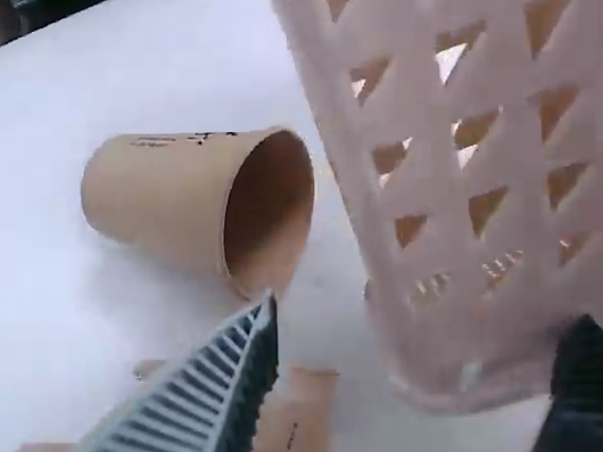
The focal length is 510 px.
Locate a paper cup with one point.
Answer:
(204, 197)

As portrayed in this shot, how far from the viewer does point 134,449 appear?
80 millimetres

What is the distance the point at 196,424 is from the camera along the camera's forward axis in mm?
87

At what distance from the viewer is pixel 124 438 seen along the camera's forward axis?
0.081m

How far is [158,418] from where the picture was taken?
0.280 ft
